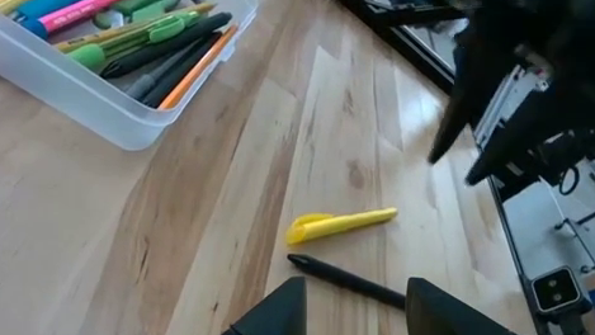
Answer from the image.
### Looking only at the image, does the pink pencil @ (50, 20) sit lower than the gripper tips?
No

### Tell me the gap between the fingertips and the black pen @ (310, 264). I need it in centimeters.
Roughly 15.8 centimeters

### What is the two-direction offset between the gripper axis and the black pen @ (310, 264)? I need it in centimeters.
2.0 centimeters to the left, 5.8 centimeters down

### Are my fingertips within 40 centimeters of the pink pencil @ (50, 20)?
Yes

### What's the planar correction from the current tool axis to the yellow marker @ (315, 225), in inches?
0.7 inches to the left, 1.6 inches down

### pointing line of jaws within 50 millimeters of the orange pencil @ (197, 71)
No

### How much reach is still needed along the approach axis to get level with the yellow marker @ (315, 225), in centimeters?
Roughly 17.2 centimeters

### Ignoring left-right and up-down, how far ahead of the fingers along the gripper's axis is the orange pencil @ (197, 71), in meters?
Roughly 0.199 meters

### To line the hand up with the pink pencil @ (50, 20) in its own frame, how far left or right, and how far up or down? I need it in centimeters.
16.5 centimeters to the left, 8.7 centimeters up

